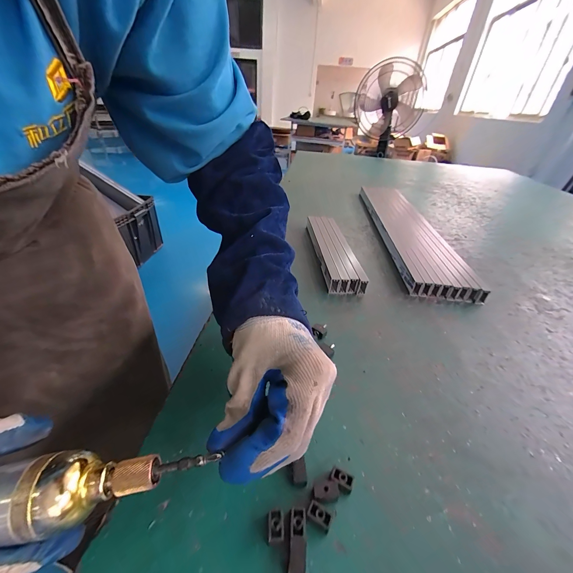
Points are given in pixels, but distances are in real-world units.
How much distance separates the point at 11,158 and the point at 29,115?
0.098 feet

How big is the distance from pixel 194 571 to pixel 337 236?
0.515 meters

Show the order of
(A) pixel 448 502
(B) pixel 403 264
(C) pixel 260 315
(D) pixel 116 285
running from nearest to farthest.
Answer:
(C) pixel 260 315, (A) pixel 448 502, (D) pixel 116 285, (B) pixel 403 264

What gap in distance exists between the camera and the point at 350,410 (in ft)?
0.902

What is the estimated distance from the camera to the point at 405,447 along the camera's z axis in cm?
25.2

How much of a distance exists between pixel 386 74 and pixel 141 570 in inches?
87.64

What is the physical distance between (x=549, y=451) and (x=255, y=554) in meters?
0.285

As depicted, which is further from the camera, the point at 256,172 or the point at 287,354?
the point at 256,172

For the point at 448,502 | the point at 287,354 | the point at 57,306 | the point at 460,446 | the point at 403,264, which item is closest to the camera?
the point at 287,354

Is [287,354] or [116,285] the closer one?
[287,354]

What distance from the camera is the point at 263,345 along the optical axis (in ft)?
0.605

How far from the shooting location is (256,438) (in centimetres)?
15.3

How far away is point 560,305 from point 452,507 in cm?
44.7

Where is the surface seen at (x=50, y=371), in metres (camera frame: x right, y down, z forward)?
(-0.331, 0.119, 0.375)

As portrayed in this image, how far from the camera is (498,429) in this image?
0.891ft

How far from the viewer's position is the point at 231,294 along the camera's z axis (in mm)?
218

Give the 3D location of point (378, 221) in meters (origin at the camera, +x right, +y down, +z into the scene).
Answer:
(0.234, -0.165, 0.687)

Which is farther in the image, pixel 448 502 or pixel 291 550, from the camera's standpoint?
pixel 448 502

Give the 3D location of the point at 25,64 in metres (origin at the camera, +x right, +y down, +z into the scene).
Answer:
(-0.147, -0.125, 0.151)

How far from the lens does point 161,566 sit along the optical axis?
0.177 metres

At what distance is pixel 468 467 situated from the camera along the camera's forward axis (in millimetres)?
240

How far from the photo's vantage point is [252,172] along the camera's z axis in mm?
283

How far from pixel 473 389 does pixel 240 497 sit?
0.908 feet
